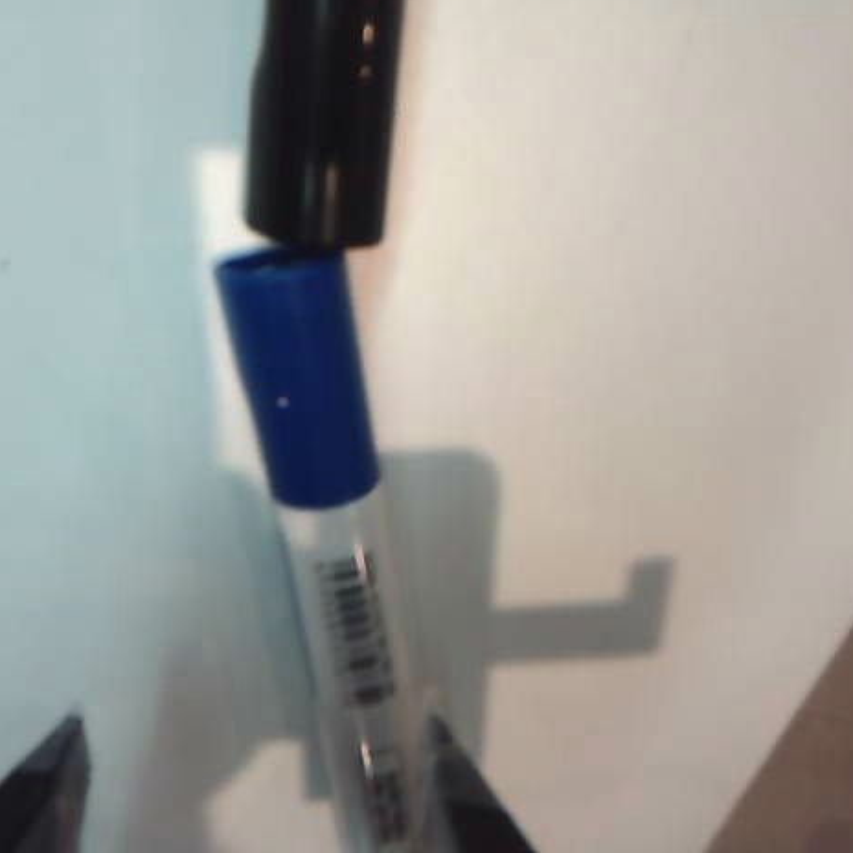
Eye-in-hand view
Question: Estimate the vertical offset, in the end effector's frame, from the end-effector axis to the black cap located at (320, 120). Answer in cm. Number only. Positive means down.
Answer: -6.3

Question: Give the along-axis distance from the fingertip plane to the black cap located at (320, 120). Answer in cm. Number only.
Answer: 3.1

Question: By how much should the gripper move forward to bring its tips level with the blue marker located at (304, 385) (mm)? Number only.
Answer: 28

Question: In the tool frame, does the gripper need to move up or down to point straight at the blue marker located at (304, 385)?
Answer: up

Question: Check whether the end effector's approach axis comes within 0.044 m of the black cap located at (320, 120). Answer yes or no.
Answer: No

